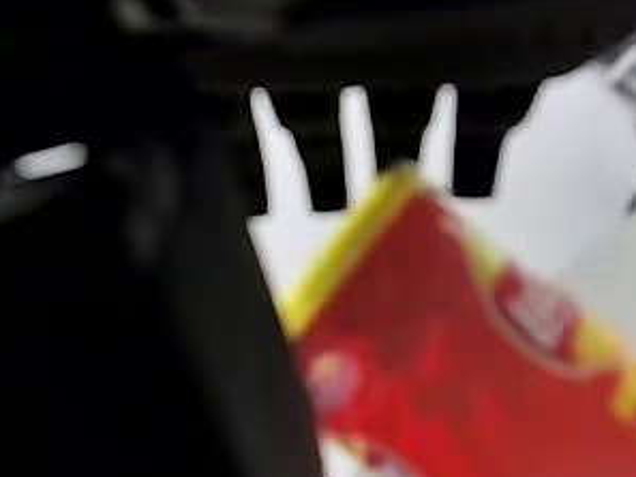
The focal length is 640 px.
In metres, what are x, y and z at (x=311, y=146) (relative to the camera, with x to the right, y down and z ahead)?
(-0.001, -0.018, 0.128)

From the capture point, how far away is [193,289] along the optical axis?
0.064 meters

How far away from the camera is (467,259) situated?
5.57 inches

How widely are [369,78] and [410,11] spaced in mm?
15

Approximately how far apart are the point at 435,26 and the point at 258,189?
0.253ft

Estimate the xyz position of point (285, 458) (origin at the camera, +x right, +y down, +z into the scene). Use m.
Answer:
(-0.003, 0.025, 0.075)

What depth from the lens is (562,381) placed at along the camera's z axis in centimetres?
13.6

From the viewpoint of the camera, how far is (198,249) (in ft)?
0.214

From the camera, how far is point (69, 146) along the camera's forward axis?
0.064 metres

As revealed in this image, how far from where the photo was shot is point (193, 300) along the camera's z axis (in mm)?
64

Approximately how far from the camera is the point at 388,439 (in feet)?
0.467

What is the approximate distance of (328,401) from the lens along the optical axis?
5.64 inches

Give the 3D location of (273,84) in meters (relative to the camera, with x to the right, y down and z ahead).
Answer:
(-0.004, -0.016, 0.067)

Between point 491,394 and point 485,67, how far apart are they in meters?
0.089

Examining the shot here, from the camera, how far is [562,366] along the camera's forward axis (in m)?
0.137

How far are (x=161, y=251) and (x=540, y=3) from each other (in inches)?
1.55
